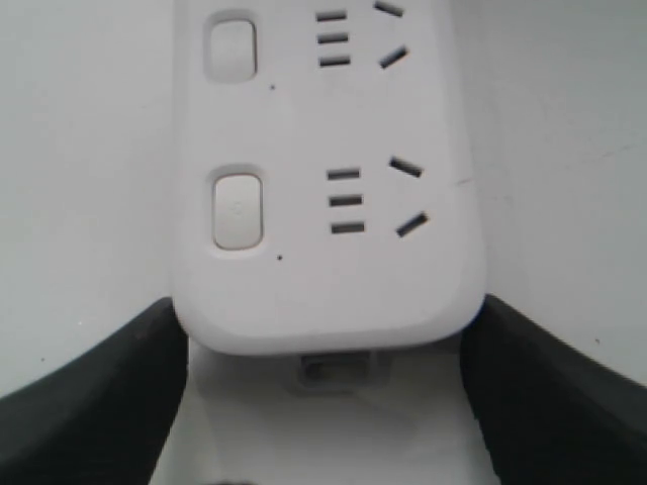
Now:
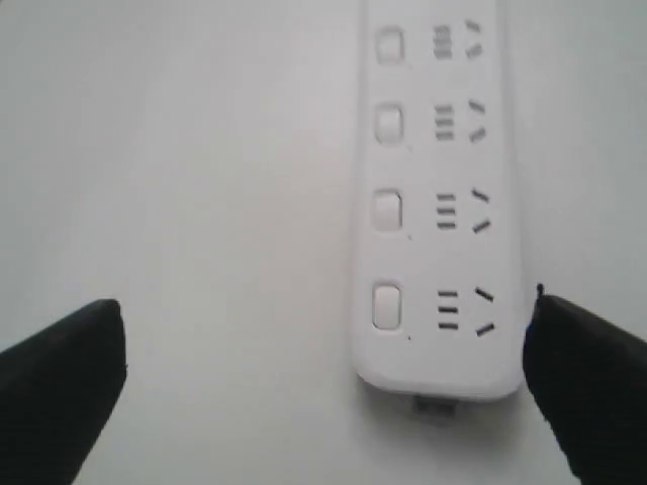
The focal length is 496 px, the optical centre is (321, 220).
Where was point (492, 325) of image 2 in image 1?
[423, 217]
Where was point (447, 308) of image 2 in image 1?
[344, 198]
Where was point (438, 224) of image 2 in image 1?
[320, 62]
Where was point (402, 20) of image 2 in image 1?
out of view
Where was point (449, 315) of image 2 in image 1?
[348, 210]
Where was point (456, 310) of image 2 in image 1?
[359, 200]
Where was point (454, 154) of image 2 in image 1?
out of view
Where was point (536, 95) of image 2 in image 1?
out of view
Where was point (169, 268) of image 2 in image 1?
out of view
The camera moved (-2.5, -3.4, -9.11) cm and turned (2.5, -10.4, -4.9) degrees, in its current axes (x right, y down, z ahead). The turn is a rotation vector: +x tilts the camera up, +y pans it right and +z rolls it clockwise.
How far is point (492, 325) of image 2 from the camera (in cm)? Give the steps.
Same point in image 1: (423, 217)
Lens distortion: small
Without the rotation = (423, 217) rotated by (-2.5, 10.4, 4.9) degrees = (521, 252)
Disparity in y = 252 - 325 = -73 px
Pixels from centre = 252 - 220 = 32 px
Depth = (focal length · move down - pixels from centre · move ahead) / disparity = (496 · (-3.4) - 32 · (-9.11)) / (-73) = (-1686.4 - (-291.52)) / (-73) = -1394.88 / (-73) = 19.1 cm
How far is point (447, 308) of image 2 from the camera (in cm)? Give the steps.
Same point in image 1: (344, 198)
Lens distortion: small
Without the rotation = (344, 198) rotated by (-2.5, 10.4, 4.9) degrees = (437, 225)
Disparity in y = 225 - 308 = -83 px
Pixels from centre = 225 - 220 = 5 px
Depth = (focal length · move down - pixels from centre · move ahead) / disparity = (496 · (-3.4) - 5 · (-9.11)) / (-83) = (-1686.4 - (-45.55)) / (-83) = -1640.85 / (-83) = 19.8 cm
